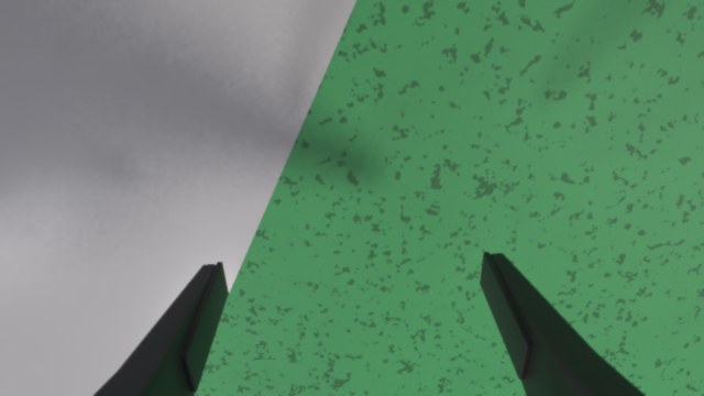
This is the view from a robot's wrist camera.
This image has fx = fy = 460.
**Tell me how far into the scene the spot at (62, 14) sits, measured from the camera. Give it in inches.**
4in.

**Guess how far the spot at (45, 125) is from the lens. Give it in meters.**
0.12m.

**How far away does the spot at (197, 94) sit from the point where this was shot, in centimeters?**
12cm.

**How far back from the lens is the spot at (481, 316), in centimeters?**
15cm.

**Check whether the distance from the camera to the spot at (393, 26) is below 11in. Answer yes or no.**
Yes.

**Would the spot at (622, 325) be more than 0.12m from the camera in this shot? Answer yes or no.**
Yes.

